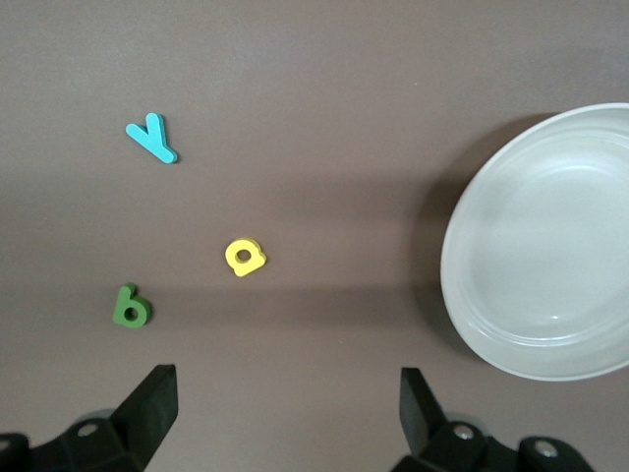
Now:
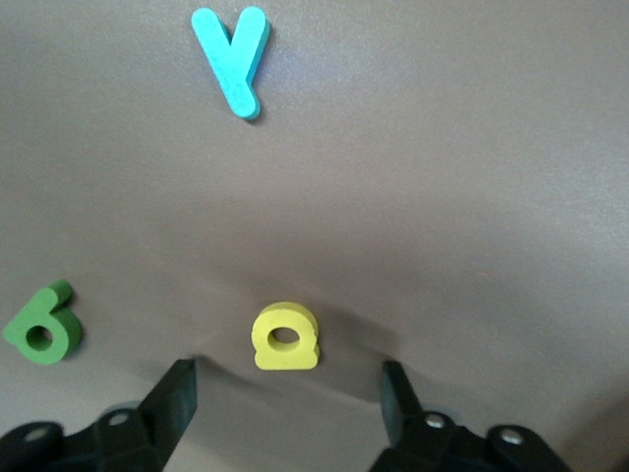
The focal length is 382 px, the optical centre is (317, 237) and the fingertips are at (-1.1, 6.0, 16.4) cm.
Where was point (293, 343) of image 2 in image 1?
[248, 256]
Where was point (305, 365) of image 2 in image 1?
[259, 265]
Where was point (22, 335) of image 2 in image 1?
[122, 316]
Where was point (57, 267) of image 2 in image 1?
[121, 276]
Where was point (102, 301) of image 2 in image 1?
[151, 283]
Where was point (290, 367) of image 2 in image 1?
[253, 269]
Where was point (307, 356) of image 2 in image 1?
[258, 260]
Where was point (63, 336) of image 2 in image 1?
[142, 308]
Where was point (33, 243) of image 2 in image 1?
[105, 269]
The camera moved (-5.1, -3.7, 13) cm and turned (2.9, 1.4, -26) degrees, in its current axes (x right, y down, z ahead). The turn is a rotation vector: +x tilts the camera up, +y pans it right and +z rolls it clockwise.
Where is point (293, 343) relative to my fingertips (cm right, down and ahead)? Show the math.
Match in image 1: (248, 256)
Lens distortion: small
Corrected for the turn = (248, 256) rotated by (-2.9, -1.4, 26) degrees = (233, 240)
Disparity in y = 240 - 343 = -103 px
Pixels from centre = 240 - 237 = 3 px
Depth = (focal length * move down - pixels from centre * move ahead) / disparity = (382 * (-3.7) - 3 * 13) / (-103) = (-1413.4 - 39) / (-103) = -1452.4 / (-103) = 14.1 cm
Right of the camera = (x - centre x) * depth / focal length = (293 - 317) * 14.1 / 382 = -0.9 cm
Down from the camera = (y - centre y) * depth / focal length = (343 - 237) * 14.1 / 382 = 3.9 cm
From the fingertips = (right, down, depth) - fingertips = (-0.9, 3.9, 14.1) - (-1.1, 6.0, 16.4) = (0.2, -2.1, -2.3) cm
Between the fingers? no
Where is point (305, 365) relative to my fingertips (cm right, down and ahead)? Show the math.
Match in image 1: (259, 265)
Lens distortion: small
Corrected for the turn = (259, 265) rotated by (-2.9, -1.4, 26) degrees = (239, 253)
Disparity in y = 253 - 365 = -112 px
Pixels from centre = 253 - 237 = 16 px
Depth = (focal length * move down - pixels from centre * move ahead) / disparity = (382 * (-3.7) - 16 * 13) / (-112) = (-1413.4 - 208) / (-112) = -1621.4 / (-112) = 14.5 cm
Right of the camera = (x - centre x) * depth / focal length = (305 - 317) * 14.5 / 382 = -0.5 cm
Down from the camera = (y - centre y) * depth / focal length = (365 - 237) * 14.5 / 382 = 4.9 cm
From the fingertips = (right, down, depth) - fingertips = (-0.5, 4.9, 14.5) - (-1.1, 6.0, 16.4) = (0.6, -1.1, -1.9) cm
Between the fingers? maybe
